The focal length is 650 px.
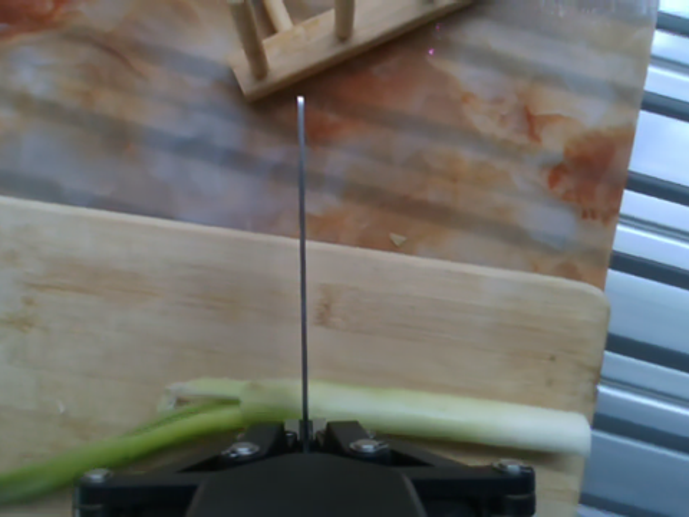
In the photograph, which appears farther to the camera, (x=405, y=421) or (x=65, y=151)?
(x=65, y=151)

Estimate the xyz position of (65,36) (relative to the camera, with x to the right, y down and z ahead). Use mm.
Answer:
(-139, -110, 318)

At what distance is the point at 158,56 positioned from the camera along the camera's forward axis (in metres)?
0.319

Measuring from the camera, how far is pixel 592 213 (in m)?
0.325

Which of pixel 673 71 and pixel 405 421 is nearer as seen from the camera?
pixel 405 421

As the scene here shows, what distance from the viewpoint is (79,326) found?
0.994 feet

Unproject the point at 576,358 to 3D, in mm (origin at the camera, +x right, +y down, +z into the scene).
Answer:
(108, 46, 308)

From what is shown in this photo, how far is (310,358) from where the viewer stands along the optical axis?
30.6cm

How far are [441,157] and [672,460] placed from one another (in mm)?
187

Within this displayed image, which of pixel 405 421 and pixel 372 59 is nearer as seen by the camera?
pixel 405 421

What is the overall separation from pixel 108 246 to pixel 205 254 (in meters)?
0.046

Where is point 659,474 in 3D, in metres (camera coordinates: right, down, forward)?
(0.155, 0.106, 0.328)

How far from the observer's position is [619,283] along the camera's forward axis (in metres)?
0.326

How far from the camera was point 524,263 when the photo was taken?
1.063 ft

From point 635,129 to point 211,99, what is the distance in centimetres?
20.9

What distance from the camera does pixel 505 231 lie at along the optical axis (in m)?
0.324

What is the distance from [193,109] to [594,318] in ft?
0.713

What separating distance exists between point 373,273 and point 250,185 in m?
0.076

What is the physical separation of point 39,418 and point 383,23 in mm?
248

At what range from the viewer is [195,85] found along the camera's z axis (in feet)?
1.048

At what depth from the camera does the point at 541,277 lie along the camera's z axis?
309mm
